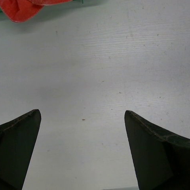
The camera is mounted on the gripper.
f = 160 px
1. After going 8 cm forward, am I still short of the orange cloth @ [19, 10]? Yes or no?
yes
2. How far is the orange cloth @ [19, 10] displaced sideways from the gripper fingers? Answer in centimetres.
10 cm left, roughly.
